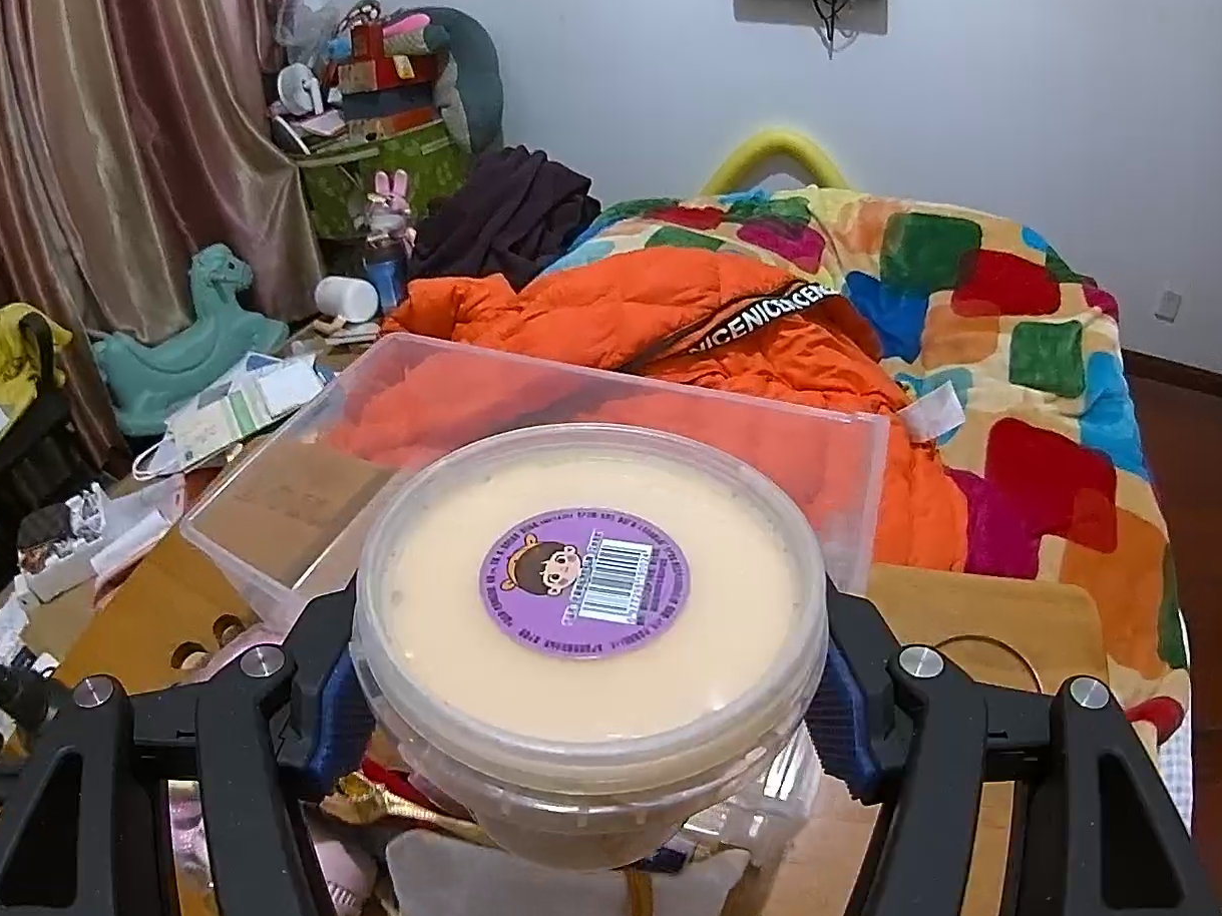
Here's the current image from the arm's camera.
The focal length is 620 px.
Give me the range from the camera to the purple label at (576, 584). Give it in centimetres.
8.0
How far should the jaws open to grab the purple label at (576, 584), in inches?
1.1
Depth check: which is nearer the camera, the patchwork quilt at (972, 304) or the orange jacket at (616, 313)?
orange jacket
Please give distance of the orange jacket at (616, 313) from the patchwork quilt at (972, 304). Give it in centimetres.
53.3
